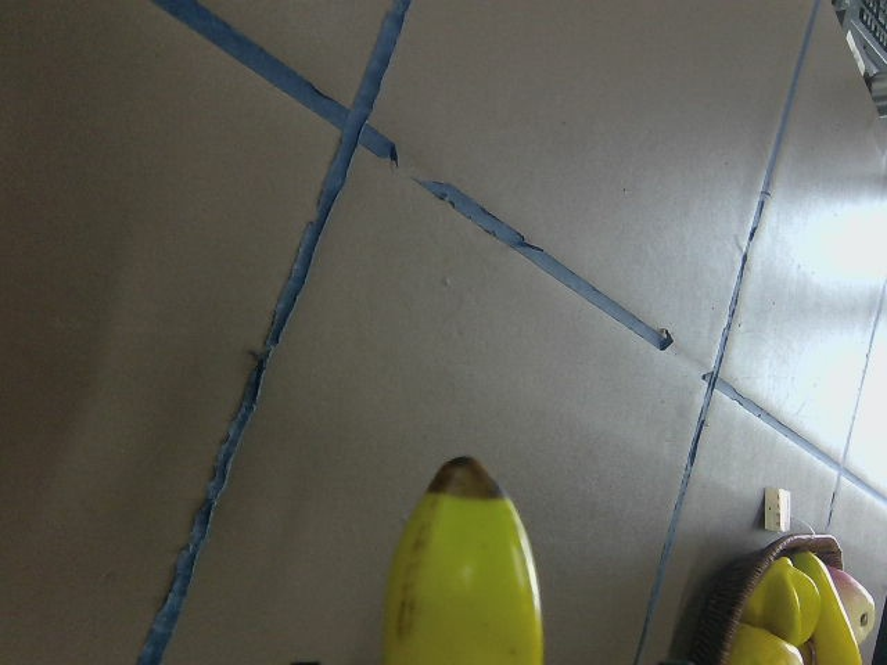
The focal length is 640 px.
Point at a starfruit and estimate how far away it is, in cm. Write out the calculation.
Location: (783, 606)
Edge pixels: (772, 631), (802, 572)
Span in the image = sqrt((802 - 772)^2 + (631 - 572)^2) = 66 px
Real span: about 5.7 cm
Distance from the camera = focal length * real span / span in the image = 640 * 5.7 / 66 = 55.3 cm
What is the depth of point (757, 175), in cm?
55.8
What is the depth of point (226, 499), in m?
0.267
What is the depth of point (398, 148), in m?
0.304
